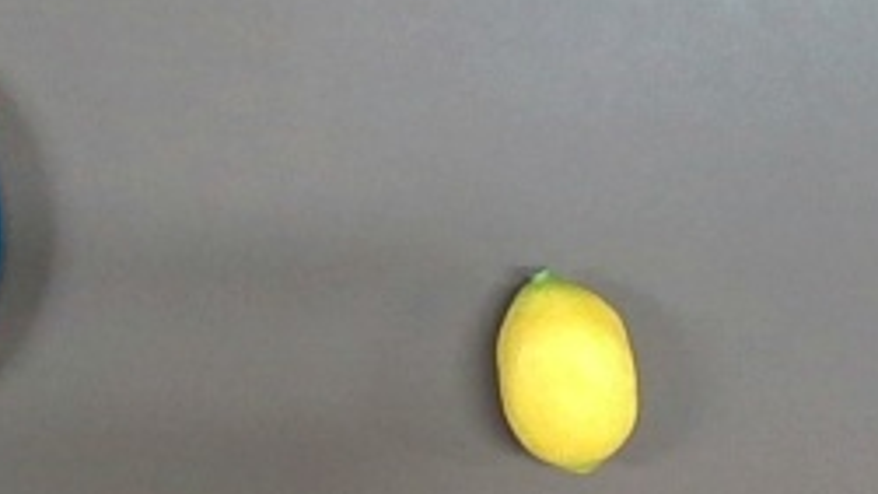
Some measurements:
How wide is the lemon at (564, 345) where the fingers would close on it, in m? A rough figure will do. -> 0.06 metres.
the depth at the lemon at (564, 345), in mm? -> 569 millimetres.
